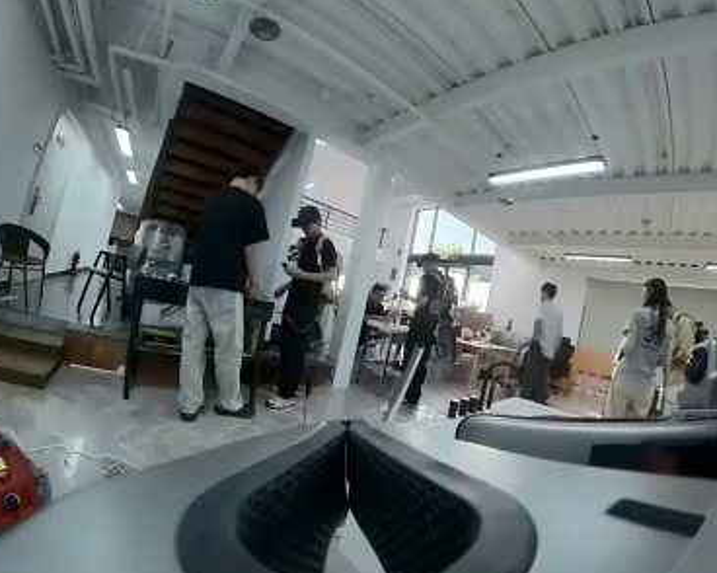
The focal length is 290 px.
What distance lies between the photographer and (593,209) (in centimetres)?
349.3

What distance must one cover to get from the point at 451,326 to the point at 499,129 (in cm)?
204.7

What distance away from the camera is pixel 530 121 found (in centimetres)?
229.6

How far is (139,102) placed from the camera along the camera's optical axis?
257.9 centimetres

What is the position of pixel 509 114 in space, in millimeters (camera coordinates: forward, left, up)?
(2286, -1380, 1545)

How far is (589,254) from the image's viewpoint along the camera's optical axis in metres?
4.401

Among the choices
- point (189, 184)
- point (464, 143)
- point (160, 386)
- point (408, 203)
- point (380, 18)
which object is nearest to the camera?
point (380, 18)

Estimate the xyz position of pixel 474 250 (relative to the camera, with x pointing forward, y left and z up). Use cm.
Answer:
(506.2, -206.3, 63.3)

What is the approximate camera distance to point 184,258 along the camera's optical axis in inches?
121.59

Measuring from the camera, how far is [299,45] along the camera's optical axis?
6.425 ft

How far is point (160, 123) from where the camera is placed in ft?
9.920

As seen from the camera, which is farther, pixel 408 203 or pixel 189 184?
pixel 408 203

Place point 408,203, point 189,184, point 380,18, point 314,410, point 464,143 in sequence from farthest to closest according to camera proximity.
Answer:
1. point 408,203
2. point 189,184
3. point 464,143
4. point 314,410
5. point 380,18

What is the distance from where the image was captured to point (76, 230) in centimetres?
373.8

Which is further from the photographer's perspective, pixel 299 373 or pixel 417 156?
pixel 417 156

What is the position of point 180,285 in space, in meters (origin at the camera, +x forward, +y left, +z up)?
(1.788, 1.194, 0.002)

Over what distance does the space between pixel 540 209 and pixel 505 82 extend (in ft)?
9.192

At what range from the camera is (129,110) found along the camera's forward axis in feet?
8.639

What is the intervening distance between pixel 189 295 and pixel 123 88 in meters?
2.626

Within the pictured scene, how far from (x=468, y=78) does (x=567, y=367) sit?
5641 mm

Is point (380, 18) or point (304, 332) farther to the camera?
point (304, 332)

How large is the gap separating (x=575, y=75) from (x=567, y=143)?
1129 mm

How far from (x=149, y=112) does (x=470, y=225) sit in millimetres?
4862
